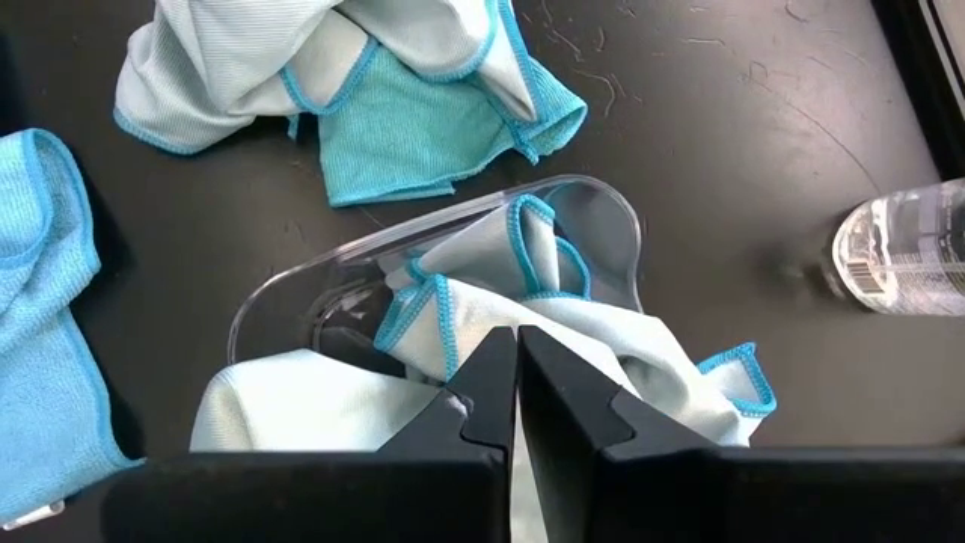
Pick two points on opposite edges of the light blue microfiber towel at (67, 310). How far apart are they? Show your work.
True size ≈ 17.4 cm
Edge pixels: (67, 150), (67, 495)
Size in the image = 495 − 150 = 345 px
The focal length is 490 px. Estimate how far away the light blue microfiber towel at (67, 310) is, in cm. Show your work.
Depth = focal length × true size ÷ size in the image = 490 × 17.4 ÷ 345 = 24.7 cm
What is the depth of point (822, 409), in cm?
34.0
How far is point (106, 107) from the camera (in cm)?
26.6
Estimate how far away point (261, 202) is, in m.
0.28
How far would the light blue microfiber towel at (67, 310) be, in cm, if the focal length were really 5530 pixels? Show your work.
Depth = focal length × true size ÷ size in the image = 5530 × 17.4 ÷ 345 = 278.9 cm
